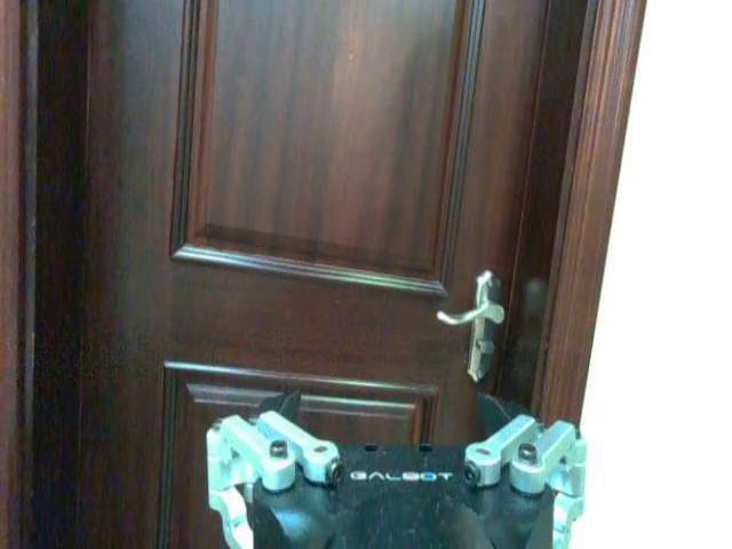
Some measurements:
Q: Is distance camera to the door near column 396, row 406 smaller than 90 centimetres? Reply YES or NO.
A: YES
Q: Quick one: depth of the surface at column 316, row 37 in cm?
A: As far as I can tell, the surface at column 316, row 37 is 57.2 centimetres from the camera.
Q: Give me the range from the camera to the surface at column 24, row 71. In cm, please.
A: Seen from the camera, the surface at column 24, row 71 lies at a depth of 42.6 centimetres.
Q: need distance the surface at column 190, row 241 to the door near column 396, row 406
In cm, please.
A: Taking depth into account, the surface at column 190, row 241 and the door near column 396, row 406 are 39.0 centimetres apart.
